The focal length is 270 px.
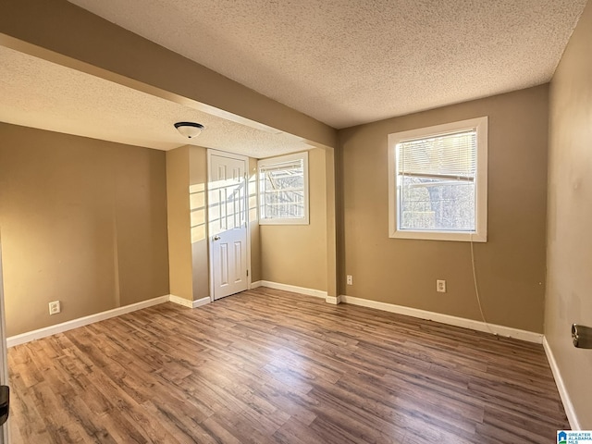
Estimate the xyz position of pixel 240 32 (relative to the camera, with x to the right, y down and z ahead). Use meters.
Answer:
(-0.34, -1.16, 1.68)

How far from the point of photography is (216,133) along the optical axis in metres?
3.31

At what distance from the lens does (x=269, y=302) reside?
3914 millimetres

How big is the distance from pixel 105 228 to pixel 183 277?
1.17m

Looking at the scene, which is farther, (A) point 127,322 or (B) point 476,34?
(A) point 127,322

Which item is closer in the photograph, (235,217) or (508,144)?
(508,144)

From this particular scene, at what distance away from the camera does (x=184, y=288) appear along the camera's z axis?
12.9 feet

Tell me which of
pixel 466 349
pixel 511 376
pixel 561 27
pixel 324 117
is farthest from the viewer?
pixel 324 117

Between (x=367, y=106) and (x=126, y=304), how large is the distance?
12.8 ft

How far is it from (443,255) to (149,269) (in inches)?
152

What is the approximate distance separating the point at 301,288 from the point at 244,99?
9.70 feet

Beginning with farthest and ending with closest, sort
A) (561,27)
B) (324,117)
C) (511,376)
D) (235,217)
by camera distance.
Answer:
(235,217), (324,117), (511,376), (561,27)

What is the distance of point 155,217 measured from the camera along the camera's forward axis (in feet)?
13.1

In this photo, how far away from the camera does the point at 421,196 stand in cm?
316

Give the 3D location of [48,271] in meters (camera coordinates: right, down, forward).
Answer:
(-2.77, 0.55, 3.06)

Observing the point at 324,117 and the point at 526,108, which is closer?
the point at 526,108

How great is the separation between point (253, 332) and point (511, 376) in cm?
225

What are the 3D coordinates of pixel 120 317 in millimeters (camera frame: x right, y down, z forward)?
(-2247, 1227, 3502)

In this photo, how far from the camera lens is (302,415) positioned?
173cm

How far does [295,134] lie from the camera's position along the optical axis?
2.98m

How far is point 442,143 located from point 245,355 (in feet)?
9.74

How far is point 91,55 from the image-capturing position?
1482 millimetres

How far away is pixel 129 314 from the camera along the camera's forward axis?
3.62 metres
